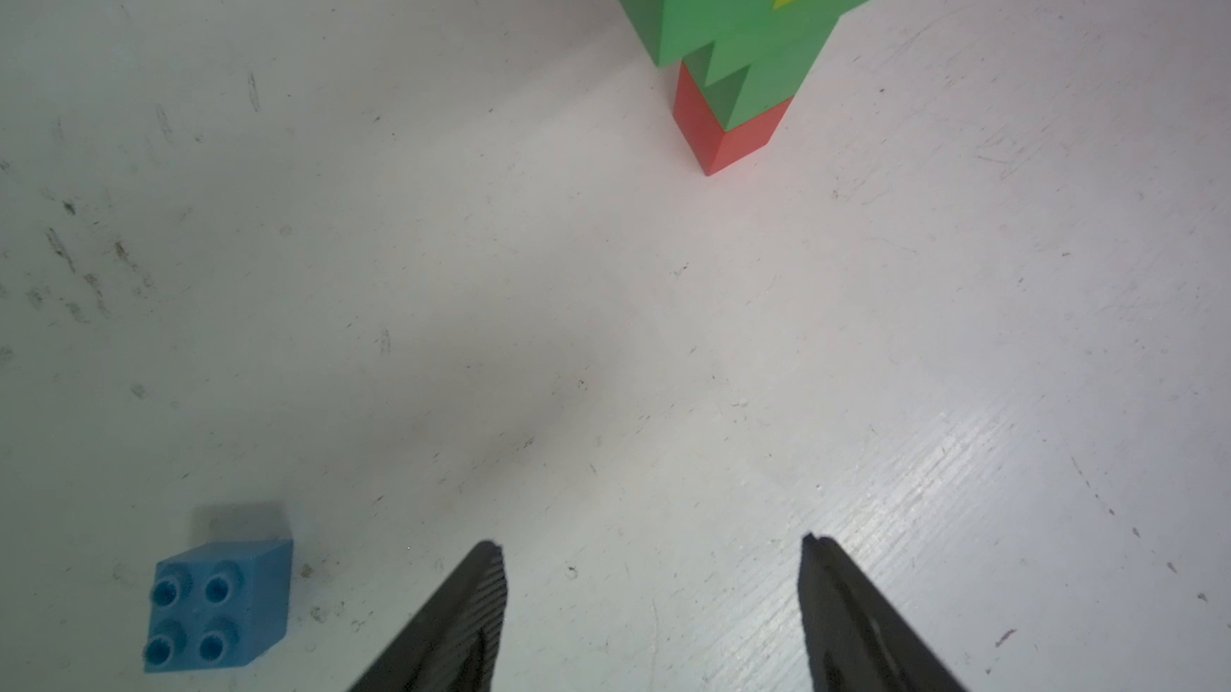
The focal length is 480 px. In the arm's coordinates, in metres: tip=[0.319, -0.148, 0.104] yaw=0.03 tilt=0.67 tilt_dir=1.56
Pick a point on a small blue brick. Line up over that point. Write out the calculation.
Small blue brick: at (215, 605)
Going straight down, the gripper lands at: (652, 480)
Error right in the picture ≈ -0.140 m
Error up in the picture ≈ -0.031 m
Picture right, in the arm's axes = (cos(yaw), sin(yaw)) = (cos(0.03), sin(0.03)) = (1.000, 0.030)
Picture up, in the arm's axes = (-sin(yaw), cos(yaw)) = (-0.030, 1.000)
Move = error right × picture right + error up × picture up = -0.140 × (1.000, 0.030) + (-0.031) × (-0.030, 1.000) = (-0.139, -0.035) m
New position = tip + move = (0.319, -0.148) + (-0.139, -0.035) = (0.180, -0.183) m
Length of the move = √((-0.139)² + (-0.035)²) = 0.143 m
Lined up before the move (within 0.02 m)? 0.143 ≥ 0.02, so no
